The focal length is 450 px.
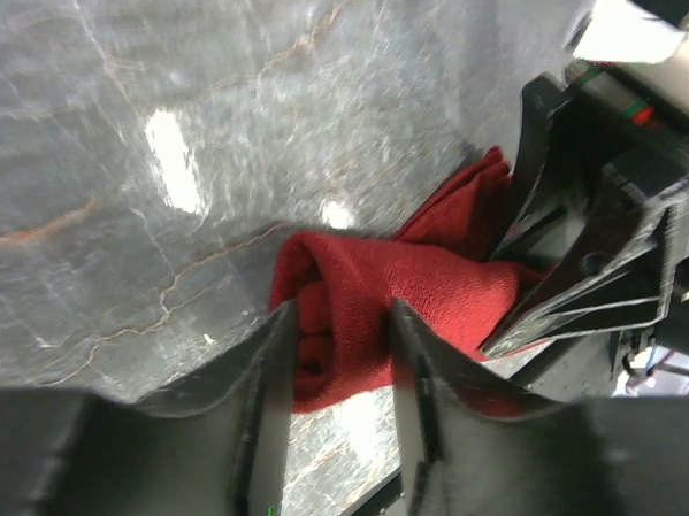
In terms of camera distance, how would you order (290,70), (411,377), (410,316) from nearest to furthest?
(411,377)
(410,316)
(290,70)

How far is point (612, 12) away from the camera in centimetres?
10.1

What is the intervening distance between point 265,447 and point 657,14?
0.417 feet

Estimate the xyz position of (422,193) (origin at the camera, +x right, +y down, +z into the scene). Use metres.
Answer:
(0.036, -0.030, 0.207)

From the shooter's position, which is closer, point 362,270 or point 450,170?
point 362,270

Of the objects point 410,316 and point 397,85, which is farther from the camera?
point 397,85

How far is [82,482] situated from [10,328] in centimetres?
11.1

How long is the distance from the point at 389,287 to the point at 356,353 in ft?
0.093

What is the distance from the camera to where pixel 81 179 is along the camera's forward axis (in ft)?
0.393

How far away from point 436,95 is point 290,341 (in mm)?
132

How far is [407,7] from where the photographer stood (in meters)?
0.173

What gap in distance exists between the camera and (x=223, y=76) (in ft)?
0.446

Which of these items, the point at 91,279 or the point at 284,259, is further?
the point at 284,259

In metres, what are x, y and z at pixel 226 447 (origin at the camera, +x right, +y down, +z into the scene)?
(-0.014, 0.023, 0.054)

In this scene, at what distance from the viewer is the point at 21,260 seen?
0.116 metres

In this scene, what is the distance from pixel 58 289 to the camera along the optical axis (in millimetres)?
123

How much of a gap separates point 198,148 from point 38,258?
0.173 ft

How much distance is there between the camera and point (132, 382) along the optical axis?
144mm

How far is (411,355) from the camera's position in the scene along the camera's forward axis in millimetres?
99

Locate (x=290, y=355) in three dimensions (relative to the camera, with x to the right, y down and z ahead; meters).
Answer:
(-0.013, 0.024, 0.109)

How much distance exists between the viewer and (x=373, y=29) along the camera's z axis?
0.165 m

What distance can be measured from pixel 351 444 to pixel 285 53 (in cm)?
17.8

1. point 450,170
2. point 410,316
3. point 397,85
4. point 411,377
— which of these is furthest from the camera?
point 450,170
